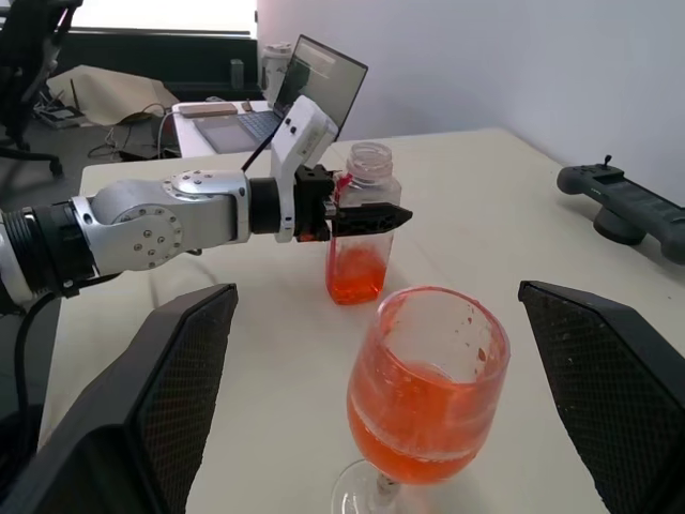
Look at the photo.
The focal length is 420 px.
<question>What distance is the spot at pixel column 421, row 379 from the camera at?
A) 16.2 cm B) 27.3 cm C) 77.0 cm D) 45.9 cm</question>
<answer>A)</answer>
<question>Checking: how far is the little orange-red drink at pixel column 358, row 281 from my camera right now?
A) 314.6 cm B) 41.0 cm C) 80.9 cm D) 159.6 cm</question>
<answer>B)</answer>
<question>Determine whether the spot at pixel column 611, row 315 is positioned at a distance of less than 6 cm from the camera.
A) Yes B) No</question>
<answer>B)</answer>
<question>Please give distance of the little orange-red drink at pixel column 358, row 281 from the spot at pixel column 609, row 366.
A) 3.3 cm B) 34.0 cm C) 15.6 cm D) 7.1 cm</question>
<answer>B)</answer>
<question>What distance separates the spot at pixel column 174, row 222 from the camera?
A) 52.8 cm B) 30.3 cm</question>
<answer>B)</answer>
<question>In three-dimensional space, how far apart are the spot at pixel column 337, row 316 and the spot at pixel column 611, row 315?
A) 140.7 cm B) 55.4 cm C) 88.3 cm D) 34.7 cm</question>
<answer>D)</answer>
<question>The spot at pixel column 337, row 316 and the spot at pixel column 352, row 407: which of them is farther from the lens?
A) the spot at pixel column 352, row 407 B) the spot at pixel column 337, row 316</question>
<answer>B)</answer>
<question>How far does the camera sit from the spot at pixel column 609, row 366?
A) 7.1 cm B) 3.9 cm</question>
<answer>A)</answer>
